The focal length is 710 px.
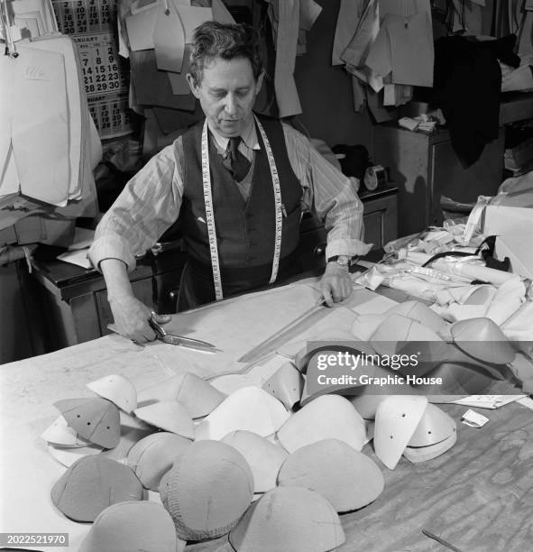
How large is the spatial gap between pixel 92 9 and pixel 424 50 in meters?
1.91

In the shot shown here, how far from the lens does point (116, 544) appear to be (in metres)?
1.12

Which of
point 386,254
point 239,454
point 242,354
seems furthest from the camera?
point 386,254

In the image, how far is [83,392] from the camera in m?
1.64

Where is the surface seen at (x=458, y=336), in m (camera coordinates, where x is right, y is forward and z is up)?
(0.44, 1.60, -0.14)

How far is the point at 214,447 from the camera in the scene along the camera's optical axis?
1.25 metres

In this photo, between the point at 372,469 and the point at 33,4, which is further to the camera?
the point at 33,4

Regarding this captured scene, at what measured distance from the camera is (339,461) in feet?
4.23

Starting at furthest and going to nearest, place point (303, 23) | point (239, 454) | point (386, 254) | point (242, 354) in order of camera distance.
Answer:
point (303, 23), point (386, 254), point (242, 354), point (239, 454)

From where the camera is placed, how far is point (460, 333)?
62.9 inches

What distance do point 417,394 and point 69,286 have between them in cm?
154

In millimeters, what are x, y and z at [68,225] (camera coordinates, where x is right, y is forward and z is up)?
(-781, 2789, 202)

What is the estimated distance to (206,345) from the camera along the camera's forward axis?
1836 millimetres

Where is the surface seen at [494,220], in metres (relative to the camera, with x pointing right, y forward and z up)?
(0.72, 2.24, 0.18)

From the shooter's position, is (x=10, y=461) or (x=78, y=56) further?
(x=78, y=56)

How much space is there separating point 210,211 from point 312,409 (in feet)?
3.25

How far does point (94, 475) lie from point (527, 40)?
454 centimetres

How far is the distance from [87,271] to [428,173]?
2275mm

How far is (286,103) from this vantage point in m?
3.57

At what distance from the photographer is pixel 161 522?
3.84ft

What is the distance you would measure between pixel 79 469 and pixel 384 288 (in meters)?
1.15

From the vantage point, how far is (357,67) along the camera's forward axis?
400 centimetres

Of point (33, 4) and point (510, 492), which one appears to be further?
point (33, 4)
